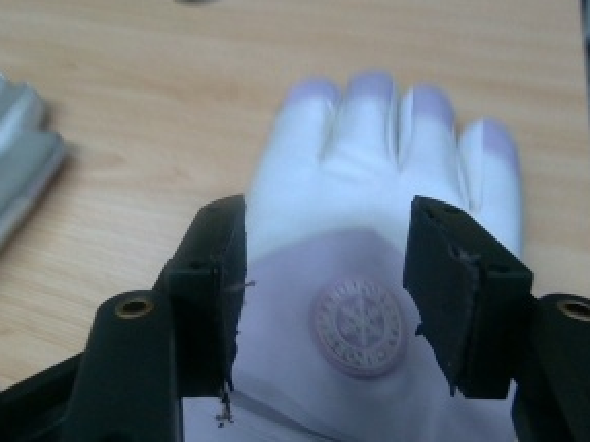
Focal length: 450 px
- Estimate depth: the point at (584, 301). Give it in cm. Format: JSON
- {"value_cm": 7.1}
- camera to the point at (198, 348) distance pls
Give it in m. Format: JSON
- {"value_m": 0.073}
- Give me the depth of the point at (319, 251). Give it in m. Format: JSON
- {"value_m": 0.147}
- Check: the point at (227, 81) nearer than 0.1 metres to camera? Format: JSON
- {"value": false}
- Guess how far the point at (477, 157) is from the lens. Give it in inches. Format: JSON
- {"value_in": 7.1}
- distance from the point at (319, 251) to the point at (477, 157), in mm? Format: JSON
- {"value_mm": 81}
